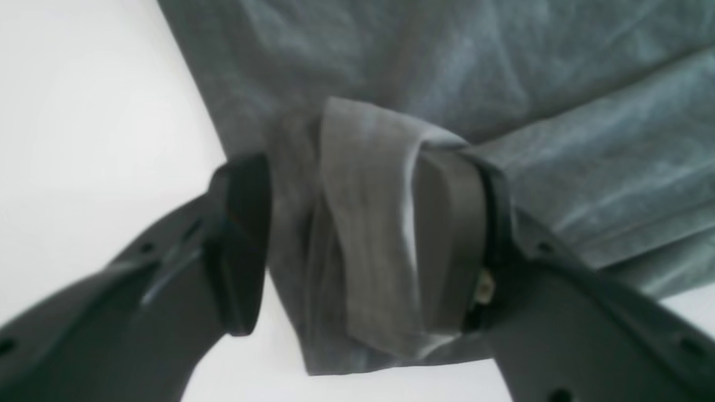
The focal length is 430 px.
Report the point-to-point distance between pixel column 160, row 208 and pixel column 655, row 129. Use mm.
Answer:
193
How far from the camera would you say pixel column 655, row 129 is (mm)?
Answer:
161
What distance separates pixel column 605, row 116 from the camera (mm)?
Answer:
159
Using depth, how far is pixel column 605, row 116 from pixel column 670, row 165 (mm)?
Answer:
32
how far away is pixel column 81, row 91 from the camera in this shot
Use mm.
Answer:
159
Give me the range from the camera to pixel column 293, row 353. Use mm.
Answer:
178
